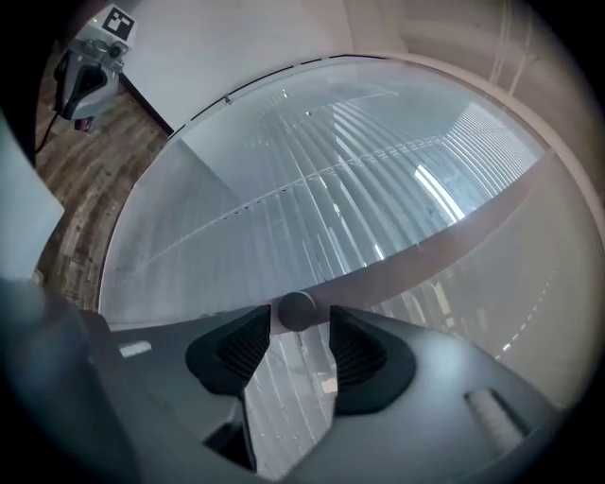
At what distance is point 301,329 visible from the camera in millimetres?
102

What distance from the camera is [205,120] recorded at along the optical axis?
580 mm

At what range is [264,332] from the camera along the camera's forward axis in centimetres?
9.0
